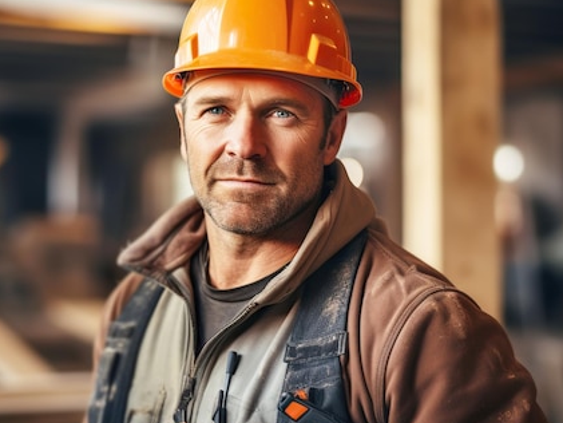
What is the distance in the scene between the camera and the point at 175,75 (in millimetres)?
2236

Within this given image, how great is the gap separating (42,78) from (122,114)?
1.72 metres

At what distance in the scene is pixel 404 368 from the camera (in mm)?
1688

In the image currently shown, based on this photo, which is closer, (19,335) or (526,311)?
(19,335)

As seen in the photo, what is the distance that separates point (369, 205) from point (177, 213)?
20.7 inches

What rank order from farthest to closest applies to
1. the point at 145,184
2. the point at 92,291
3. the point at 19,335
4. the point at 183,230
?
the point at 145,184 > the point at 92,291 > the point at 19,335 > the point at 183,230

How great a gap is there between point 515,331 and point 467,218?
818 cm

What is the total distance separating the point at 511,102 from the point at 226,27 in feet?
39.6

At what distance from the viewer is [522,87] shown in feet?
38.3

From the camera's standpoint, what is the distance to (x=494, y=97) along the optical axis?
10.9 feet

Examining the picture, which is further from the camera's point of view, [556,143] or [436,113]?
[556,143]

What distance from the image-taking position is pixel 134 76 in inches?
520

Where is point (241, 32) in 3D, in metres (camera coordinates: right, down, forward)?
(-0.09, -0.39, 1.98)

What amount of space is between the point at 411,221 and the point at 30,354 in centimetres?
431

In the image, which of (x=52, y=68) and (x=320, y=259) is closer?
(x=320, y=259)

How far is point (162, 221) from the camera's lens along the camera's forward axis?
228 cm

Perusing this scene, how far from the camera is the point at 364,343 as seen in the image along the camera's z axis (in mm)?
1768

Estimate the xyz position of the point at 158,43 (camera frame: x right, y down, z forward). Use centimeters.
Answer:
(-117, -160, 853)

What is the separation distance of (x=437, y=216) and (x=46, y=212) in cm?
1791

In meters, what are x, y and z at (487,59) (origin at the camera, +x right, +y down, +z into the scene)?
(0.74, -0.55, 3.28)

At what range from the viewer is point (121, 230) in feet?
64.7

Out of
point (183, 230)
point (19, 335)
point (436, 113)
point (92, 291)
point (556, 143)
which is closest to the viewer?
point (183, 230)

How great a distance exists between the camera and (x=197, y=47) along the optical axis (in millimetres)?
2051
